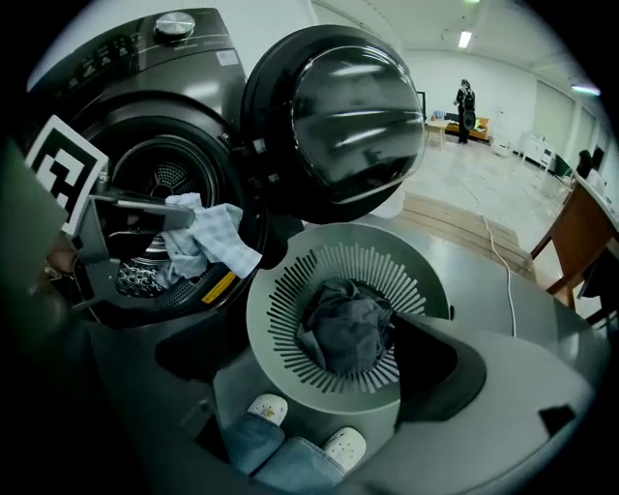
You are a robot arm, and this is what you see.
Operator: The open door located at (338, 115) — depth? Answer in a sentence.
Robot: The open door located at (338, 115) is at a depth of 191 millimeters.
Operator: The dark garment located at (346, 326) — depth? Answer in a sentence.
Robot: The dark garment located at (346, 326) is at a depth of 304 millimeters.
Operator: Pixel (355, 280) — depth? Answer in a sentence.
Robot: Pixel (355, 280) is at a depth of 475 millimeters.
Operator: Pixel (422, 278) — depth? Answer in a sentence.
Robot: Pixel (422, 278) is at a depth of 227 millimeters.
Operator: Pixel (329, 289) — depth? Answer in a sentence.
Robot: Pixel (329, 289) is at a depth of 434 millimeters.
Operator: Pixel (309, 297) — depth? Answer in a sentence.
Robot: Pixel (309, 297) is at a depth of 441 millimeters.
